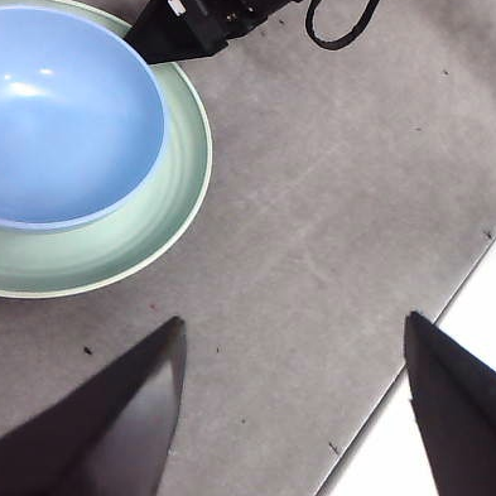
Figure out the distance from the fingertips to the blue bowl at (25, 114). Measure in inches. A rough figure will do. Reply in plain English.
Close to 12 inches.

